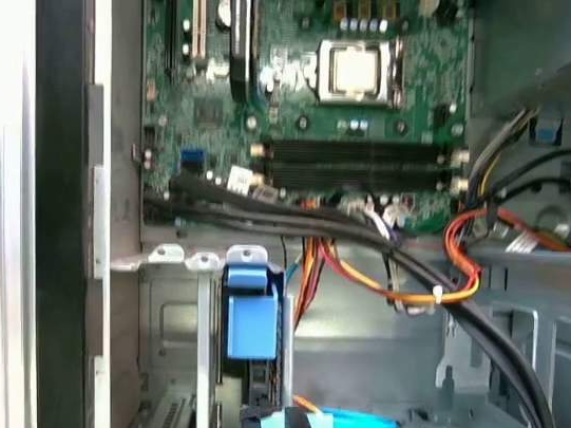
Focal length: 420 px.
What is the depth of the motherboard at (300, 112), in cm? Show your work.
Real size ≈ 24.5 cm
Opposite edges: (143, 109), (465, 116)
Size in pixels = √((465 - 143)² + (116 - 109)²) = 322 px
Distance from the camera = focal length · real size / size in pixels = 420 · 24.5 / 322 = 32.0 cm
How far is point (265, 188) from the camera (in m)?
0.257
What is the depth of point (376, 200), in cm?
31.0
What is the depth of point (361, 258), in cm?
33.8
